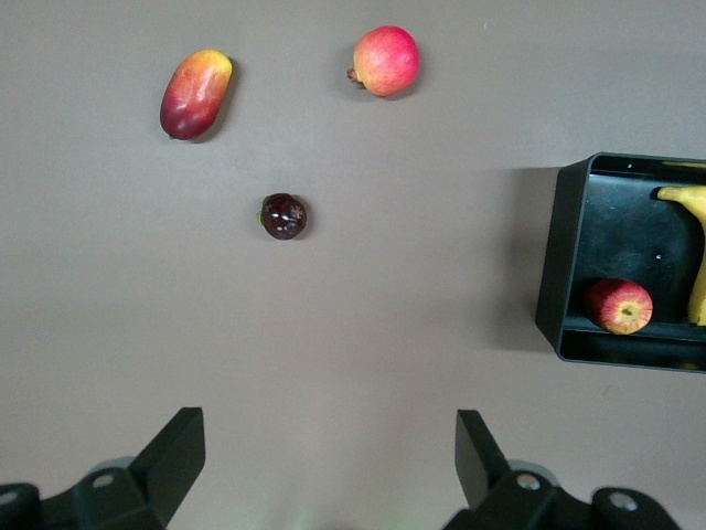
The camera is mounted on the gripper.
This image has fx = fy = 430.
Is the breadth of the small dark plum located at (282, 214) smaller than 8 centimeters? -> yes
Depth to the box located at (611, 229), please. Tell me briefly. -> Roughly 57.2 centimeters.
I need the actual distance from the apple located at (616, 303) to the box located at (611, 229), not the on-screen one. Tell me briefly. -> Roughly 10.9 centimeters.
